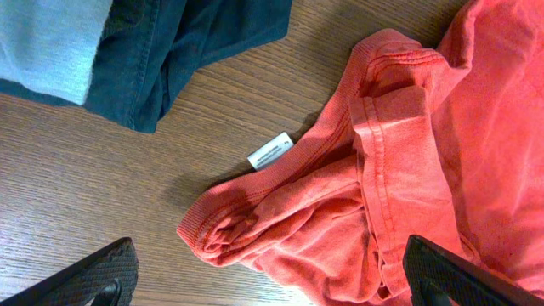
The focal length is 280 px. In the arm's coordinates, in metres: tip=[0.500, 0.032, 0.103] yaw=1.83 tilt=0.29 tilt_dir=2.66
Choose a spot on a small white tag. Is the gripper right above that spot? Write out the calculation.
Small white tag: at (271, 152)
Going straight down, the gripper lands at: (242, 164)
Gap right in the picture ~ 0.020 m
Gap up in the picture ~ 0.008 m
Picture right, in the arm's axes = (cos(yaw), sin(yaw)) = (cos(1.83), sin(1.83)) = (-0.256, 0.967)
Picture up, in the arm's axes = (-sin(yaw), cos(yaw)) = (-0.967, -0.256)
Move = gap right * picture right + gap up * picture up = 0.020 * (-0.256, 0.967) + 0.008 * (-0.967, -0.256) = (-0.013, 0.017) m
Goal = tip + move = (0.500, 0.032) + (-0.013, 0.017) = (0.487, 0.049) m
Distance to move = sqrt((-0.013)**2 + 0.017**2) = 0.021 m
Lined up (within 0.02 m)? 0.021 >= 0.02, so no
